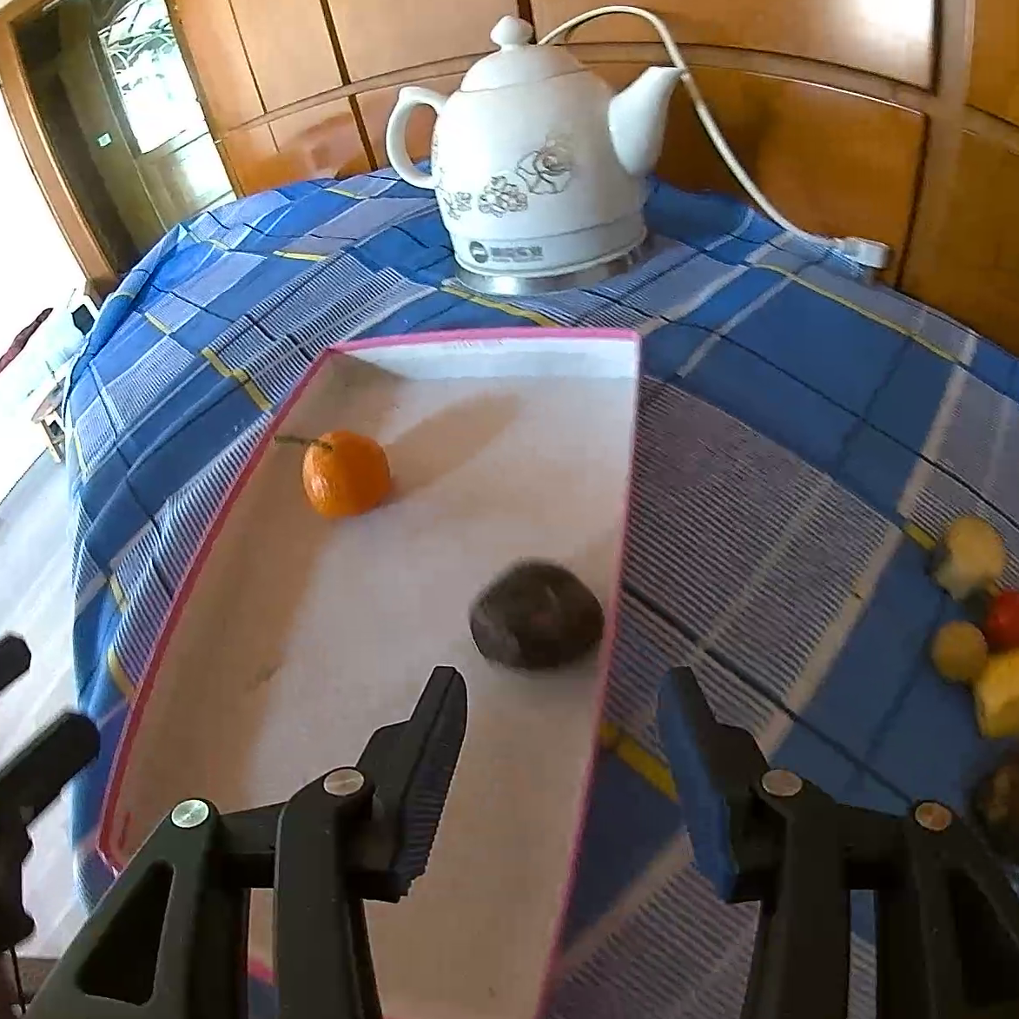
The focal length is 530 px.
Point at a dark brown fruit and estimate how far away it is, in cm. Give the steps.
Position in the image: (536, 618)
Opposite edges: (485, 657), (582, 584)
Size in pixels = sqrt((582 - 485)**2 + (657 - 584)**2) = 121 px
Real size ~ 4.1 cm
Distance from the camera = focal length * real size / size in pixels = 530 * 4.1 / 121 = 18.0 cm
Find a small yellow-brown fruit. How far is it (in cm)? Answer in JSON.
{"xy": [956, 650], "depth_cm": 15.9}
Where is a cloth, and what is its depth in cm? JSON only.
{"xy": [821, 418], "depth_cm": 24.2}
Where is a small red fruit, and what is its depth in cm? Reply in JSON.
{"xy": [1009, 626], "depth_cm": 15.8}
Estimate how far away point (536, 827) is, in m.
0.154
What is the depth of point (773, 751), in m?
0.163
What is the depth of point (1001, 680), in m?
0.145
